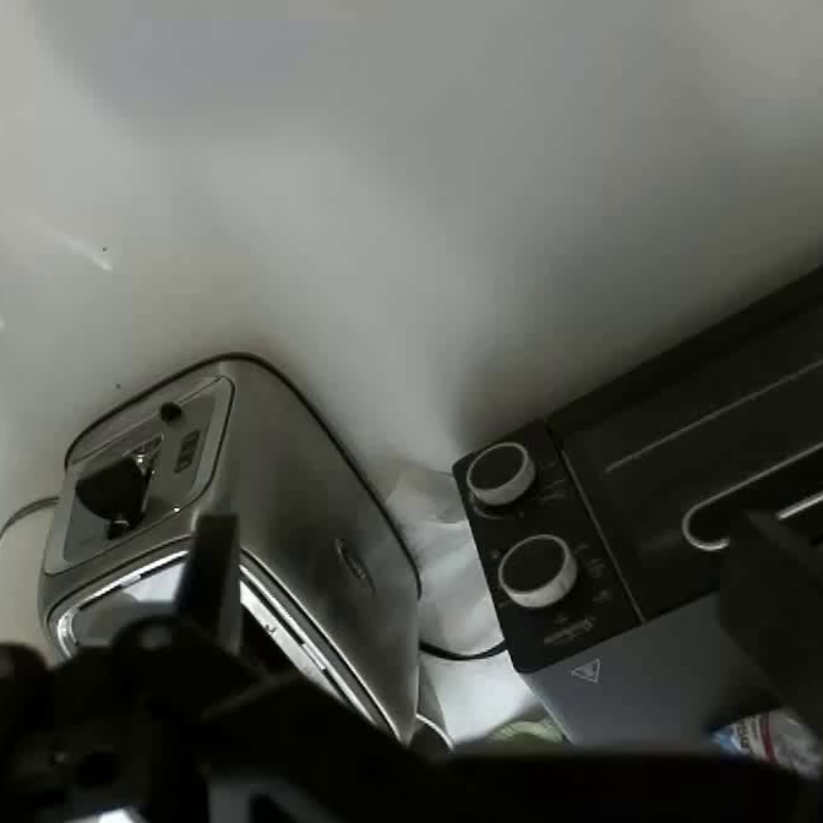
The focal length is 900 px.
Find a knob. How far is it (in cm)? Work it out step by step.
Position in the image: (539, 567)
Edges: (502, 589), (572, 554)
Span in the image = sqrt((572 - 502)^2 + (589 - 554)^2) = 78 px
Real span ≈ 4.4 cm
Distance from the camera = focal length * real span / span in the image = 900 * 4.4 / 78 = 50.8 cm
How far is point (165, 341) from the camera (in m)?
0.605
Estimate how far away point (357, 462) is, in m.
0.652
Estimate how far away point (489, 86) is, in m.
0.519
